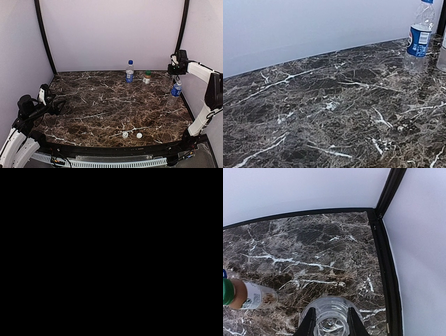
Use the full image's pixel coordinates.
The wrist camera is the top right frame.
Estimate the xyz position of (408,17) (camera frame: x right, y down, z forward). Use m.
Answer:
(0.319, -0.291, 0.804)

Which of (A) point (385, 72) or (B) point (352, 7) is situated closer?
(A) point (385, 72)

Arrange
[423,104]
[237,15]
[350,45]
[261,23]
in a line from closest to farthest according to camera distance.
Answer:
[423,104] → [237,15] → [261,23] → [350,45]

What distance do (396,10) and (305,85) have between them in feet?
1.655

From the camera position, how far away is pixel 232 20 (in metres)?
0.503

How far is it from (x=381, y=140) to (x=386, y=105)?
0.344ft

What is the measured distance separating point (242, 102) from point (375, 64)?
0.391 m

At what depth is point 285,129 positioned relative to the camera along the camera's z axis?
39.1cm

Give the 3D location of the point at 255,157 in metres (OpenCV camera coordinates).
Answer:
(-0.145, 0.130, 0.331)

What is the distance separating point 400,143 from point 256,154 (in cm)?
26.9

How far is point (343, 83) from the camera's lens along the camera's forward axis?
0.520 metres

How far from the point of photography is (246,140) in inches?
14.30

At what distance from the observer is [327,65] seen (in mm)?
595

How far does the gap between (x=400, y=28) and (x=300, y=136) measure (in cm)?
65.5

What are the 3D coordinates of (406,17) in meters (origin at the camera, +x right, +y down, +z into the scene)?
(0.306, -0.285, 0.800)

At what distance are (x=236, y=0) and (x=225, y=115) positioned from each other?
0.987ft

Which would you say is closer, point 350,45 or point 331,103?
point 331,103

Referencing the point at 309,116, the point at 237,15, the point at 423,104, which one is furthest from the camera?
the point at 237,15

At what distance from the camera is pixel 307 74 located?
0.559 m

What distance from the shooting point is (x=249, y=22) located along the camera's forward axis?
0.531 meters

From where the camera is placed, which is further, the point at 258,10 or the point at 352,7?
the point at 352,7

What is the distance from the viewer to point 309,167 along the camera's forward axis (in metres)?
0.320

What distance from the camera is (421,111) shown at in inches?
16.99
